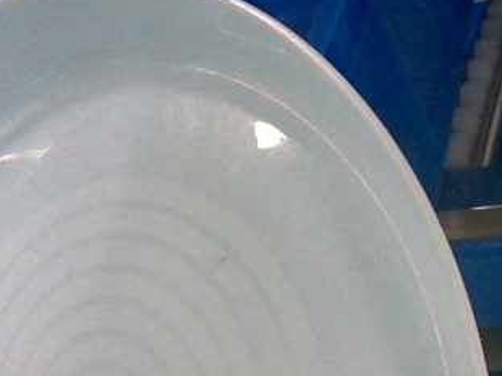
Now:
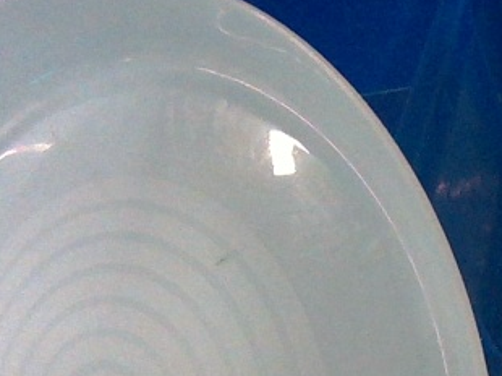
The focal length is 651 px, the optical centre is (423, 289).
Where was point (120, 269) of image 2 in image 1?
moved
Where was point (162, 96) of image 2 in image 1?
moved
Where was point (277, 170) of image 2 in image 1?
moved
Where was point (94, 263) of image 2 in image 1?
moved
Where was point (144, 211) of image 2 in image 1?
moved
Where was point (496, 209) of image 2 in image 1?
[434, 47]
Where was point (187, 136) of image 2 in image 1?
moved
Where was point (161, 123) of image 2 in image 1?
moved
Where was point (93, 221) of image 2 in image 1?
moved
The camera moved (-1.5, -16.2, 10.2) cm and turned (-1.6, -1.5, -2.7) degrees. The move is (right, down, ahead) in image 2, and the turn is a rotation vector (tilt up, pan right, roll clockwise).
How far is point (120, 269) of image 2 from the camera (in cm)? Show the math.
Match in image 1: it moved, so can't triangulate
Depth ≈ 13.4 cm
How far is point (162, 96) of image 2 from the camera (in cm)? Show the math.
Match in image 1: it moved, so can't triangulate
Depth ≈ 12.9 cm
